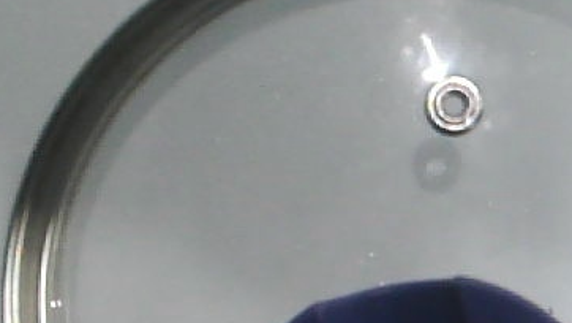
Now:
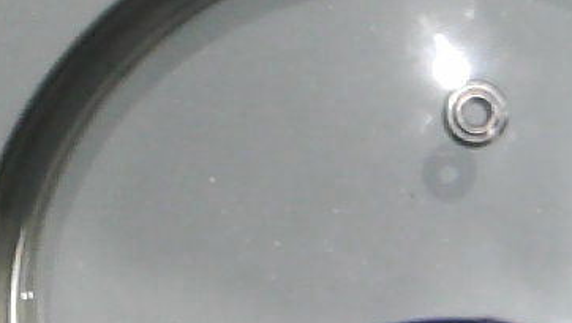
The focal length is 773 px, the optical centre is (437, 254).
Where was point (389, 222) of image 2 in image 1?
[384, 213]
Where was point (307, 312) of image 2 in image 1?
[309, 298]
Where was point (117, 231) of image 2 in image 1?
[136, 224]
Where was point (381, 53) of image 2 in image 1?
[374, 56]
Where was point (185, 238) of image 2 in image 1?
[197, 229]
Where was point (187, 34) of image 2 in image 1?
[197, 42]
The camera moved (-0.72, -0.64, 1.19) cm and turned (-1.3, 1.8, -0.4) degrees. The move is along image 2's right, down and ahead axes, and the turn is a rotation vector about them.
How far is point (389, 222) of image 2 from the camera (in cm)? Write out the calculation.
Same point in image 1: (384, 213)
Lens distortion: small
With the camera's turn undone = (384, 213) rotated by (1.3, -1.8, 0.4) degrees = (360, 195)
Parallax in x = 360 − 389 = -29 px
Pixels from centre = 360 − 437 = -77 px
Depth = (focal length × move right − pixels from centre × move ahead) ÷ parallax = (773 × (-0.72) − (-77) × 1.19) ÷ (-29) = (-556.56 − (-91.63)) ÷ (-29) = -464.93 ÷ (-29) = 16.0 cm
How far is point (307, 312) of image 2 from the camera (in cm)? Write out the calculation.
Same point in image 1: (309, 298)
Lens distortion: small
With the camera's turn undone = (309, 298) rotated by (1.3, -1.8, 0.4) degrees = (284, 280)
Parallax in y = 280 − 312 = -32 px
Pixels from centre = 280 − 254 = 26 px
Depth = (focal length × move down − pixels from centre × move ahead) ÷ parallax = (773 × (-0.64) − 26 × 1.19) ÷ (-32) = (-494.72 − 30.94) ÷ (-32) = -525.66 ÷ (-32) = 16.4 cm
